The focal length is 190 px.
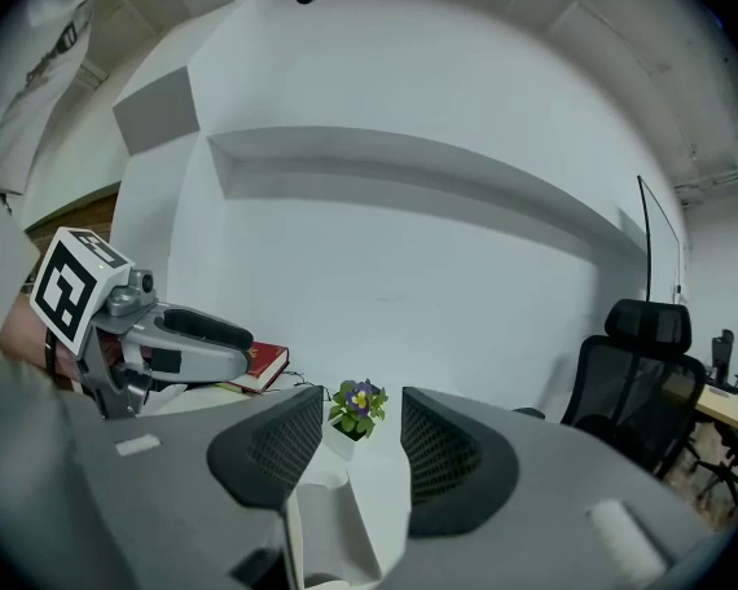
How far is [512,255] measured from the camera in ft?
1.918

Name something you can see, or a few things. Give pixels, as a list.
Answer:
- case (326, 536)

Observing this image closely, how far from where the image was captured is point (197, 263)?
0.458 m

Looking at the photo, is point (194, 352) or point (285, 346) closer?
point (194, 352)

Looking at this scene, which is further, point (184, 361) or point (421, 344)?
point (421, 344)

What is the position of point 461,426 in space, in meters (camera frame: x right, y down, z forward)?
(0.036, 0.050, 0.063)

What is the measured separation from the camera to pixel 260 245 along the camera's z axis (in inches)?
21.64

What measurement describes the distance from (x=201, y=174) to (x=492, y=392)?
3.941 ft

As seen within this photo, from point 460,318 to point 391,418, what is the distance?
0.364 m

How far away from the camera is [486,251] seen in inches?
22.83

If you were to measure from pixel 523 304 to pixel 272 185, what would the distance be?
0.943 meters

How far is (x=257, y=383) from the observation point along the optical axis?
1.289ft

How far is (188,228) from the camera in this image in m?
0.401

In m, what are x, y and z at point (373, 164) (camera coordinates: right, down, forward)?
(0.016, -0.402, 0.541)

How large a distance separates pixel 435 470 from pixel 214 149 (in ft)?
2.616

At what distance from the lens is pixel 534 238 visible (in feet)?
1.912

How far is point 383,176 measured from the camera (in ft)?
1.793

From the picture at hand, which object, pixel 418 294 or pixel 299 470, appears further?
pixel 418 294
